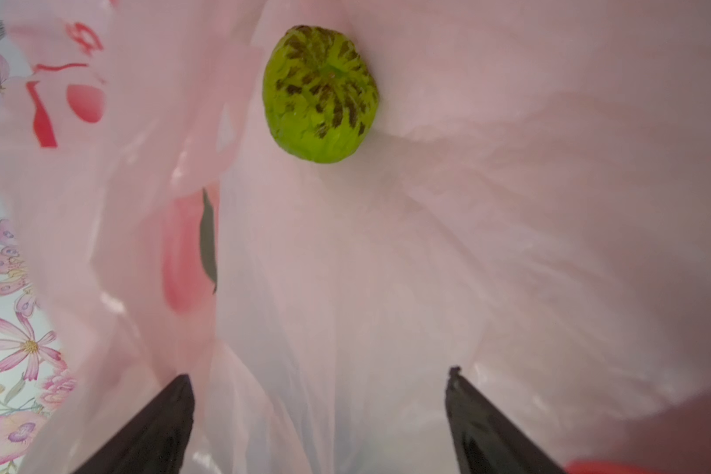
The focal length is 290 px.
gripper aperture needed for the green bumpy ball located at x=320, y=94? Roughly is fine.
6 cm.
